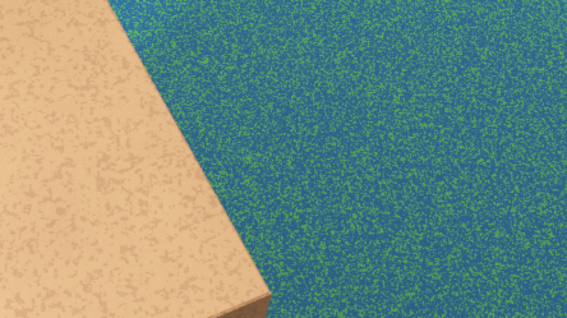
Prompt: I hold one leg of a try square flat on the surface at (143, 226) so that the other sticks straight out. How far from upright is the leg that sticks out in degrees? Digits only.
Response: 0

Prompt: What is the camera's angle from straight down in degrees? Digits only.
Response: 34

